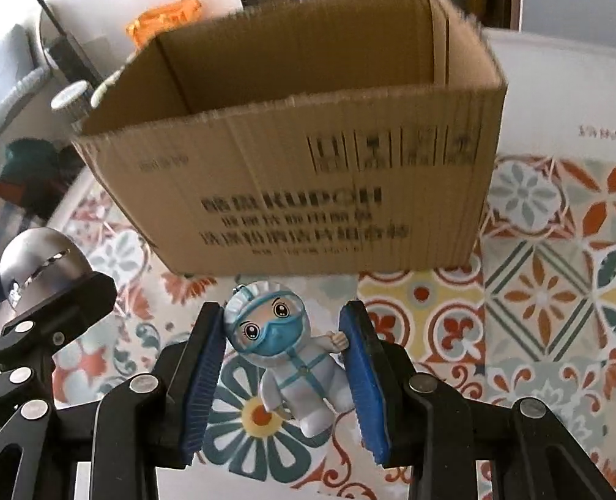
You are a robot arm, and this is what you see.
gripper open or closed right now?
partly open, fingers apart

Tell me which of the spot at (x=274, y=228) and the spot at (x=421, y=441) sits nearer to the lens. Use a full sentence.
Comparing the spot at (x=274, y=228) with the spot at (x=421, y=441), the nearer to the camera is the spot at (x=421, y=441).

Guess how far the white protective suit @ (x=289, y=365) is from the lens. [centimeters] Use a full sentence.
Looking through the camera, the white protective suit @ (x=289, y=365) is about 9.8 centimeters away.

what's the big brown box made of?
corrugated cardboard

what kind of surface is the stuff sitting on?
It's on a surface with a colorful floral tile pattern.

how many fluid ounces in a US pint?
16 fl oz

